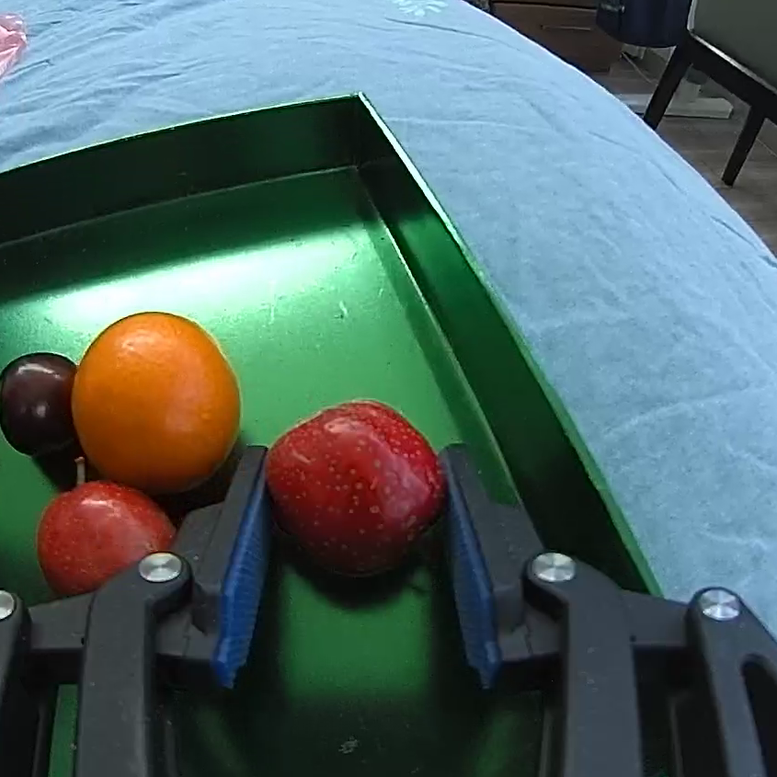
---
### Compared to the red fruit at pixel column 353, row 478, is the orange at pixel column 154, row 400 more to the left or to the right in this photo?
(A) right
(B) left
B

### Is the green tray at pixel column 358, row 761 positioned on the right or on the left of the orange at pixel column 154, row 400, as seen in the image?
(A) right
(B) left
A

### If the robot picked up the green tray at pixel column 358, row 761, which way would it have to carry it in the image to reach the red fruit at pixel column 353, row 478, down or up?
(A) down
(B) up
B

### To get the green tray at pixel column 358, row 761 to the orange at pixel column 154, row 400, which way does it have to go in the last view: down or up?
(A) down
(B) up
B

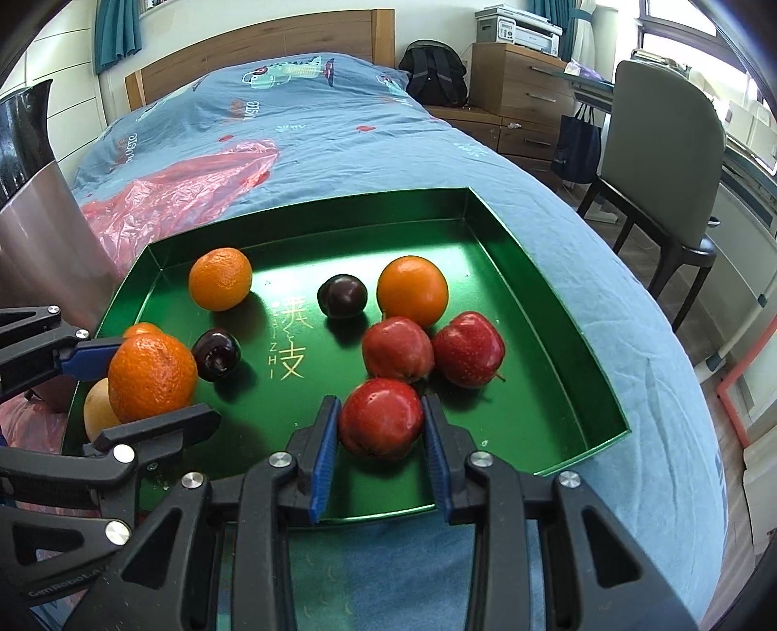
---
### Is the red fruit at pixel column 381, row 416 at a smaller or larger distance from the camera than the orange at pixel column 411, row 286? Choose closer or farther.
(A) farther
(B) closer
B

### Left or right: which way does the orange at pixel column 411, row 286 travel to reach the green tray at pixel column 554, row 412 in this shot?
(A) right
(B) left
A

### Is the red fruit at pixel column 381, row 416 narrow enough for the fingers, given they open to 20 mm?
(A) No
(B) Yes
A

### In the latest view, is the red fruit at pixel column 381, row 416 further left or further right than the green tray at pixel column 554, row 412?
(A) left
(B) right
A

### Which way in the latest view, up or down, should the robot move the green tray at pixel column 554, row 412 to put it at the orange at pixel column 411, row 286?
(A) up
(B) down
A

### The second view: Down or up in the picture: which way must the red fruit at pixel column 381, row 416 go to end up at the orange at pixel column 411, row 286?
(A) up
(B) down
A

